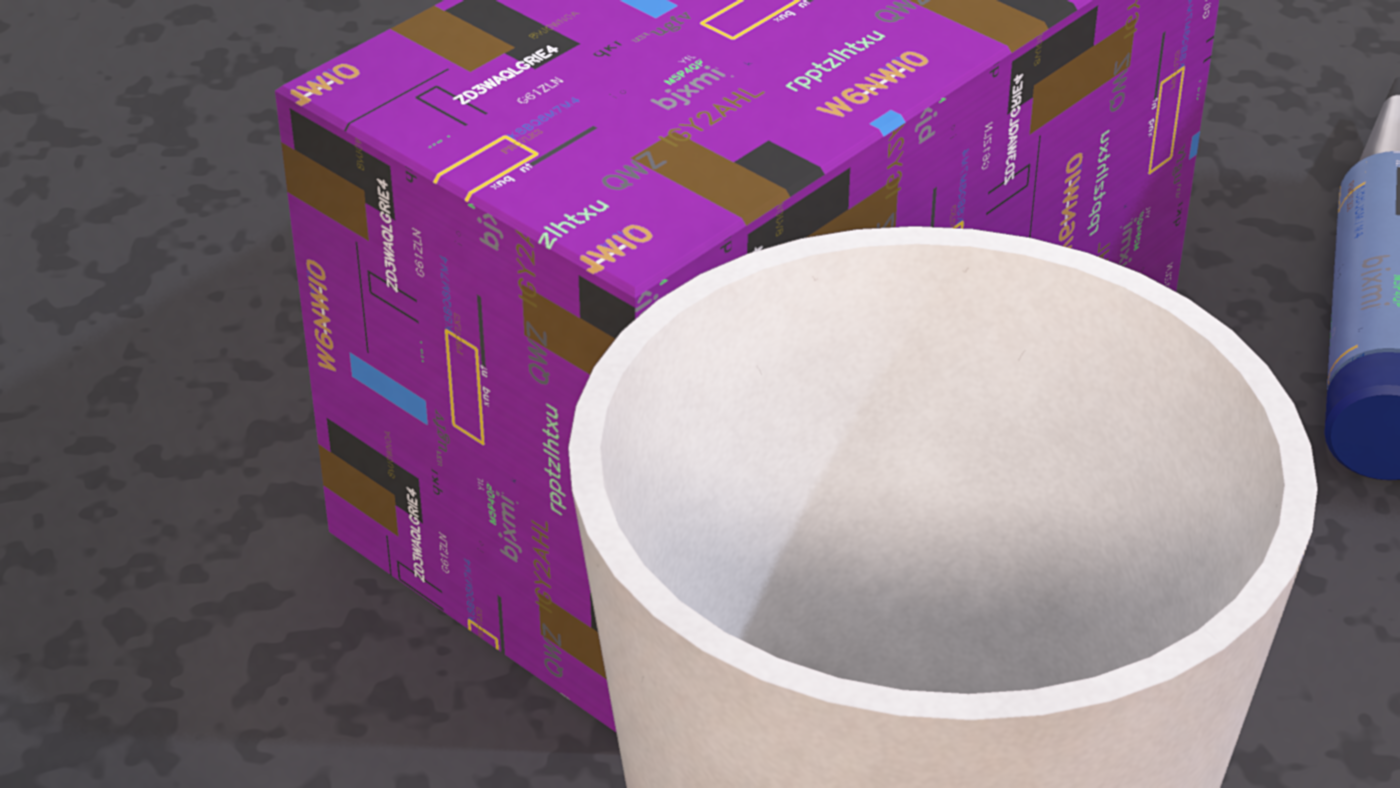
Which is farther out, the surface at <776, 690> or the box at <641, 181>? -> The box at <641, 181>
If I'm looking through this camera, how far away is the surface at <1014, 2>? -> ~35.9 cm
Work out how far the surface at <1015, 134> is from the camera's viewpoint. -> ~36.2 cm
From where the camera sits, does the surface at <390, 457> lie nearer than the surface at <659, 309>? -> Nope
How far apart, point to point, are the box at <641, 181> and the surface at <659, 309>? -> ~6.0 cm
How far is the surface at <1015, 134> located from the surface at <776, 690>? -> ~15.0 cm
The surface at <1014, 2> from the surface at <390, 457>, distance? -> ~10.8 cm
